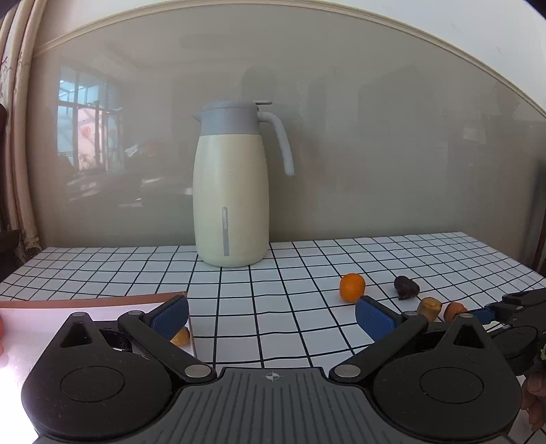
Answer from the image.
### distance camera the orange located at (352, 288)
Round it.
About 0.31 m

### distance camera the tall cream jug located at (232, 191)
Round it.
About 0.38 m

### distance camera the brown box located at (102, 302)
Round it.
About 0.23 m

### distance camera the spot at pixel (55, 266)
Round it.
About 0.38 m

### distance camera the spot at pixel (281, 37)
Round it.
About 0.43 m

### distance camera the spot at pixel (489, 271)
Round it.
About 0.38 m

